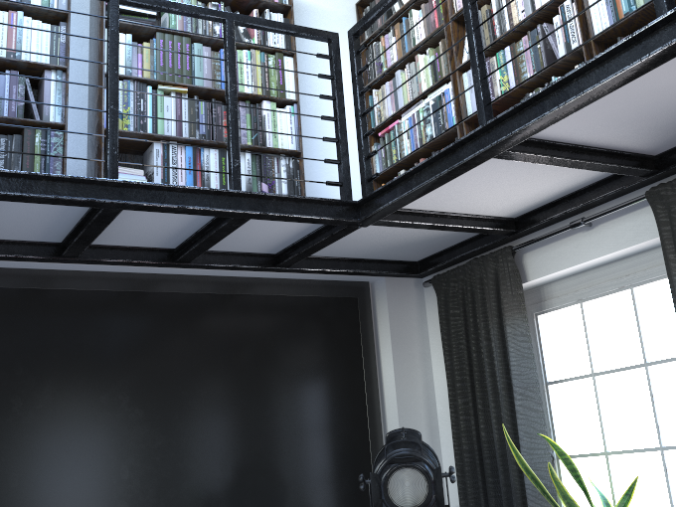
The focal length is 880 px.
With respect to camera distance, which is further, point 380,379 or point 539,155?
point 380,379

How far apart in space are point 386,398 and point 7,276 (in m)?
2.06

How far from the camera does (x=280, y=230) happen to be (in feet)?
13.6

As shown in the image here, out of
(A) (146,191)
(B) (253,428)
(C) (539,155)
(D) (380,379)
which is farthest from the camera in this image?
(D) (380,379)

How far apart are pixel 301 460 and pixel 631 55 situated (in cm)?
282

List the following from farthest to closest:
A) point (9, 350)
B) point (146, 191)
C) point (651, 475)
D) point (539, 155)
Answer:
1. point (9, 350)
2. point (651, 475)
3. point (146, 191)
4. point (539, 155)

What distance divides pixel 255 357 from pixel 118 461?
842 mm

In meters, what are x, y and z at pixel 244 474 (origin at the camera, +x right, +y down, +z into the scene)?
(-0.46, 1.07, 4.41)

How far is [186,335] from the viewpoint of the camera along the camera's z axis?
14.6ft

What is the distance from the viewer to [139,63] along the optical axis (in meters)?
4.25

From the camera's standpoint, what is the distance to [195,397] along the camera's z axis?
4391 millimetres

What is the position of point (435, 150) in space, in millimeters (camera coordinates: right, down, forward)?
(522, -548, 4662)

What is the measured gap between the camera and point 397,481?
149 inches

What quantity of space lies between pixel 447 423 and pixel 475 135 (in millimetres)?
2133

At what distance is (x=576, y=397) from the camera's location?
13.7 ft

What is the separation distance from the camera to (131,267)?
14.1ft

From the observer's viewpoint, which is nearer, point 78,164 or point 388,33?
point 78,164

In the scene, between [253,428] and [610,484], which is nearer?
[610,484]

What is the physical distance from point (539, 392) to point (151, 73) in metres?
2.38

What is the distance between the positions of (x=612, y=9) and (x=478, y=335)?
68.9 inches

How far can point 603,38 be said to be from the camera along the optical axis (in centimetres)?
352

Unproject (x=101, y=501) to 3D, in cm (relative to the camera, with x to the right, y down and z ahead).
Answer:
(-105, 110, 407)

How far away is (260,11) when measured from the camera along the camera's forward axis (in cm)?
477
